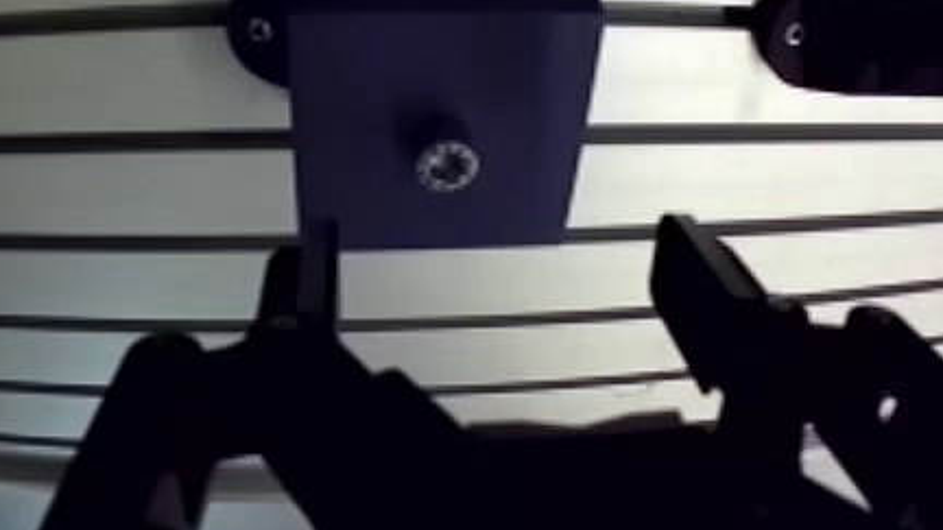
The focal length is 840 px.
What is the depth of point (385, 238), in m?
0.228
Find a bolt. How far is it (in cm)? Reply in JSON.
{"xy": [448, 164], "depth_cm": 20.8}
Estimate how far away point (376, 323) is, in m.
0.361
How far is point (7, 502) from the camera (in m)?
0.439
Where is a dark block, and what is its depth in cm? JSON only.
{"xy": [448, 9], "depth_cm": 19.0}
